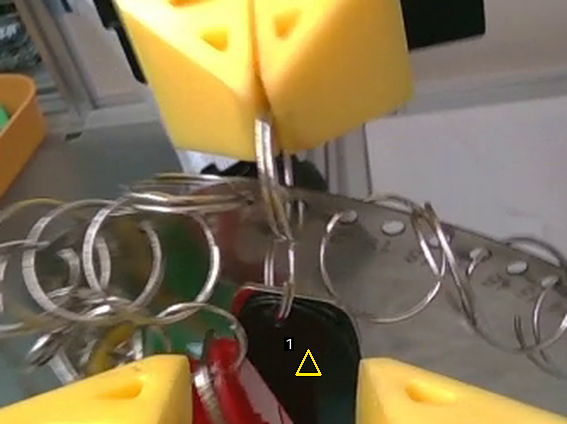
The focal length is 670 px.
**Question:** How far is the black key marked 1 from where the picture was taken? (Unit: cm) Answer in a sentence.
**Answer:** The black key marked 1 appears at a camera distance of 11.4 cm.

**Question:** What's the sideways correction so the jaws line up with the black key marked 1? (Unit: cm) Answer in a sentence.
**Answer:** The sideways correction needed to align the end effector with the black key marked 1 is 0.6 cm to the right.

